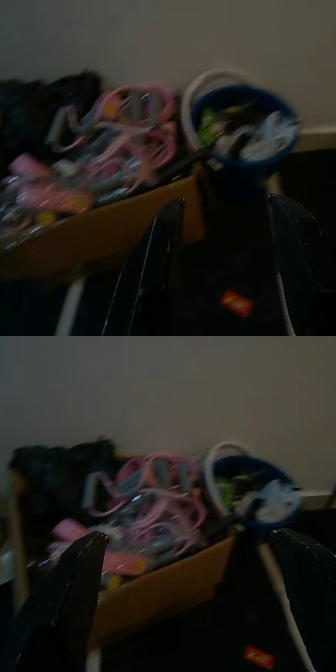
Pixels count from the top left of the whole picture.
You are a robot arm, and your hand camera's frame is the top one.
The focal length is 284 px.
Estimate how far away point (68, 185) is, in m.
0.637
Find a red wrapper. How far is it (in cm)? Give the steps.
Pixel: (235, 302)
Edge pixels: (223, 296), (251, 311)
Size in pixels = √((251 - 223)² + (311 - 296)²) = 32 px
Real size ≈ 8.4 cm
Distance = focal length × real size / size in pixels = 284 × 8.4 / 32 = 74.5 cm
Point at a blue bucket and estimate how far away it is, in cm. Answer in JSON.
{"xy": [244, 140], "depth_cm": 77.8}
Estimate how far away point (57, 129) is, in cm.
72.1
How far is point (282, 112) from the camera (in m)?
0.825
